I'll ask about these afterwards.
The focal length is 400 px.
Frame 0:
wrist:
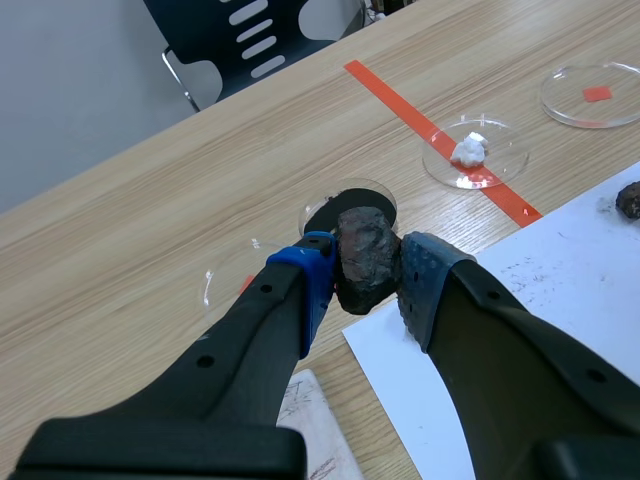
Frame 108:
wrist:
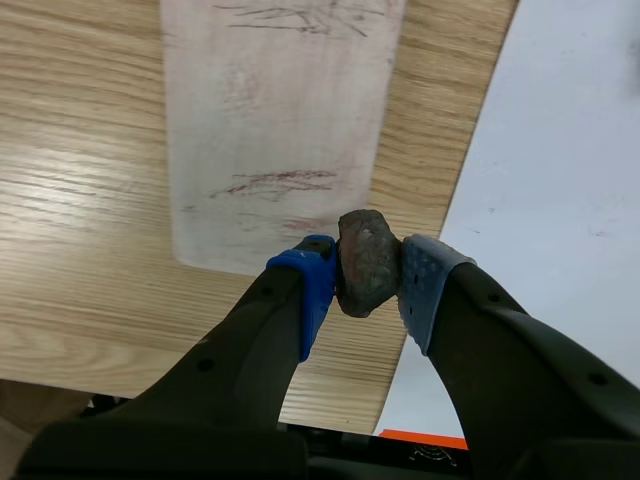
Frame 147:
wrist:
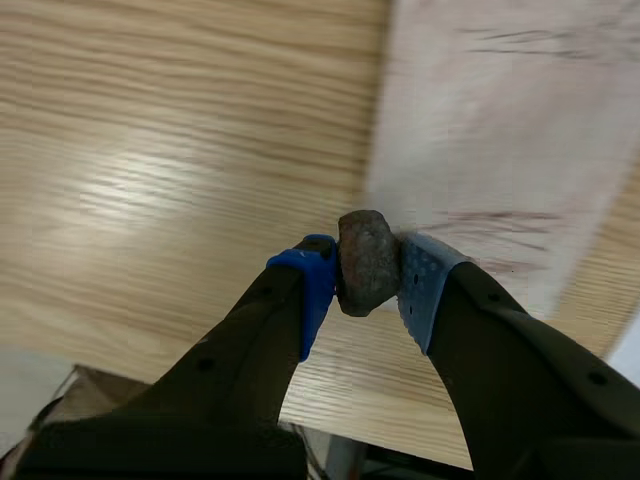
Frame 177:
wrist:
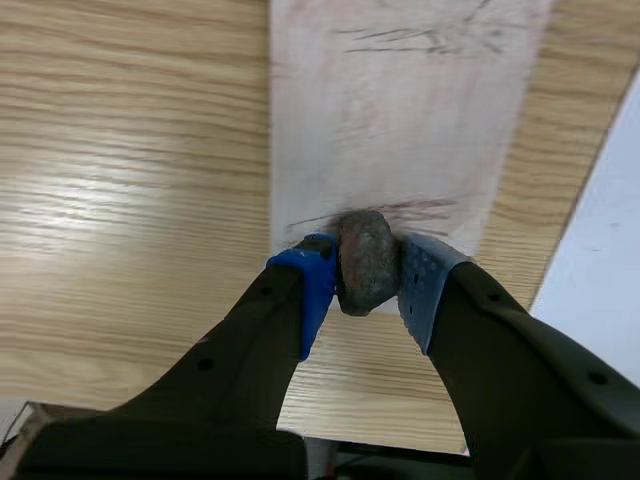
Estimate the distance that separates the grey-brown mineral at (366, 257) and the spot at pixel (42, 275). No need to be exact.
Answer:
12 cm
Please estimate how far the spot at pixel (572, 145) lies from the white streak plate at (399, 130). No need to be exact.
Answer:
5 cm
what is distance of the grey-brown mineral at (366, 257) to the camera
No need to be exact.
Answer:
13 cm
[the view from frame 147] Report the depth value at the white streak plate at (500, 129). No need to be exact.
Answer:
9 cm
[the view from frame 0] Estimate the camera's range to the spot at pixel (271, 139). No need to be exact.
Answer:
44 cm
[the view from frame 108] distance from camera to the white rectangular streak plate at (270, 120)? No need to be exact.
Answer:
11 cm
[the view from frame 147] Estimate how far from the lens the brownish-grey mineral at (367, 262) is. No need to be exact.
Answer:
12 cm
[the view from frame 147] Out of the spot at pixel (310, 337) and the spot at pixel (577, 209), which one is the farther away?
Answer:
The spot at pixel (310, 337)
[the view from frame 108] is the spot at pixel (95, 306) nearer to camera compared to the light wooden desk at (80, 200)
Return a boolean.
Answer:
False
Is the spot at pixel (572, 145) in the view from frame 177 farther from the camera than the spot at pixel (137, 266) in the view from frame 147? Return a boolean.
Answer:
False
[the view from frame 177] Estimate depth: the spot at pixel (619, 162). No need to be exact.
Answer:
11 cm
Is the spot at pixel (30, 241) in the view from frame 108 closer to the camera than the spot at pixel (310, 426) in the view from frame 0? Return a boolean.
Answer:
True
